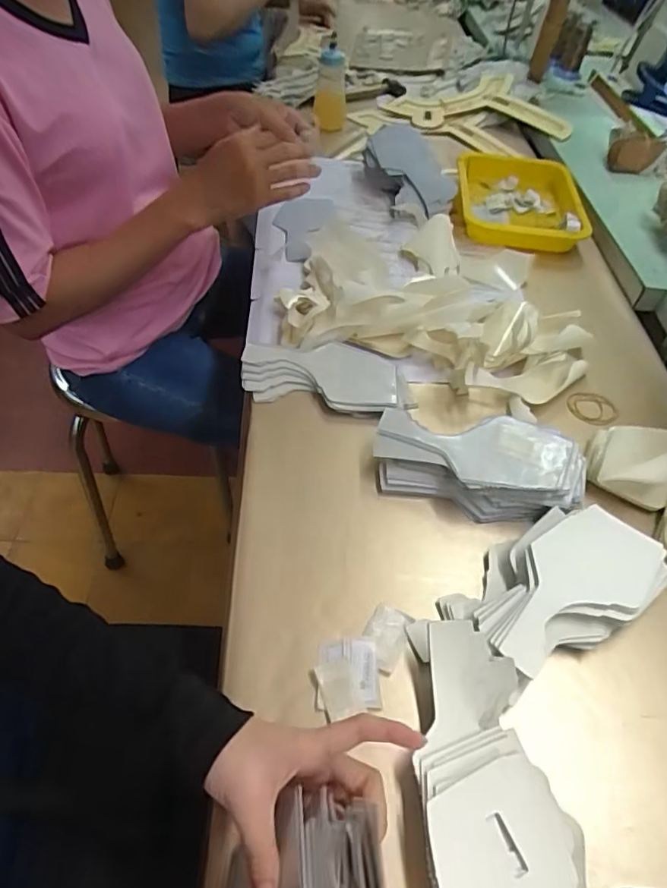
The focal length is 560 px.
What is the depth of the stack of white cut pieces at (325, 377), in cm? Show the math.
Endpoints: (242, 364), (406, 386)
Real span ≈ 19.4 cm
Span in pixels = sqrt((406 - 242)^2 + (386 - 364)^2) = 165 px
Distance from the camera = focal length * real span / span in pixels = 560 * 19.4 / 165 = 65.8 cm
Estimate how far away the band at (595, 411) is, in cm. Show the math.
Endpoints: (567, 397), (615, 420)
Real span ≈ 6.4 cm
Span in pixels = sqrt((615 - 567)^2 + (420 - 397)^2) = 53 px
Distance from the camera = focal length * real span / span in pixels = 560 * 6.4 / 53 = 67.6 cm
